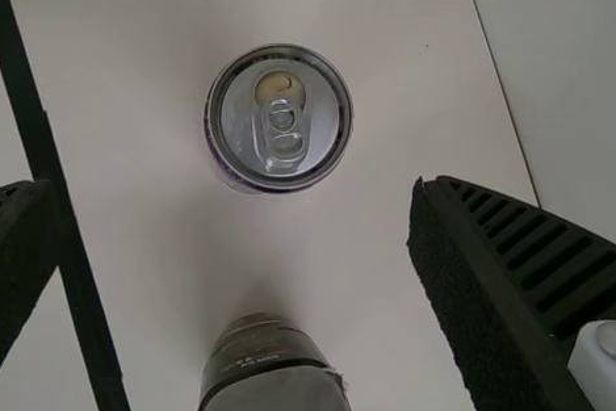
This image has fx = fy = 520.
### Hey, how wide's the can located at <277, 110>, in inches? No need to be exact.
Best guess: 2 inches.

